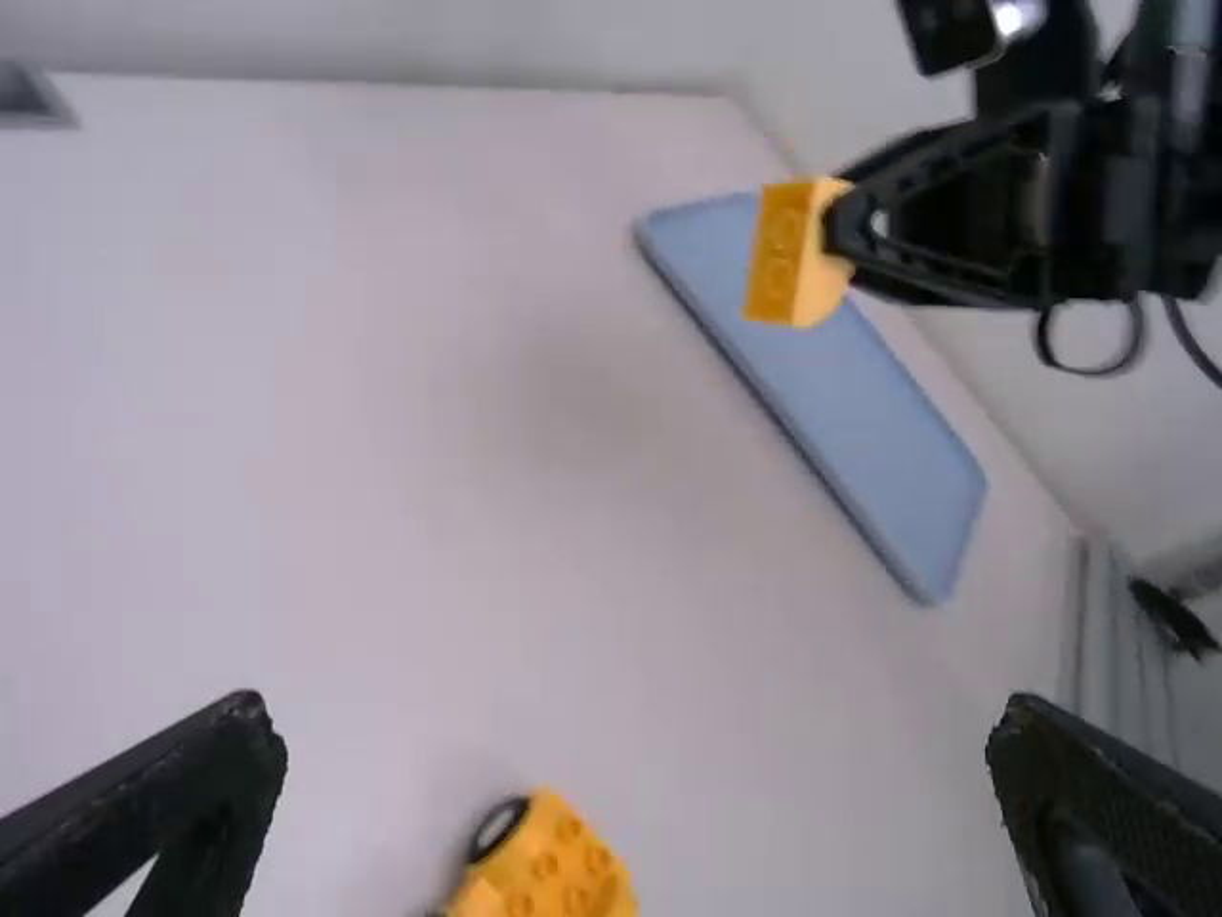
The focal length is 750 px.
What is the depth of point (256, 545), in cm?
27.5
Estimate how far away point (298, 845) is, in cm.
23.5
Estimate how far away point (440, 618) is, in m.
0.31
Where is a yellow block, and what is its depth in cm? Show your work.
Pixel: (799, 281)
Opposite edges: (793, 324), (814, 181)
Span in the image = √((814 - 793)² + (324 - 181)²) = 145 px
Physical span ≈ 4.5 cm
Depth = focal length · physical span / span in the image = 750 · 4.5 / 145 = 23.3 cm
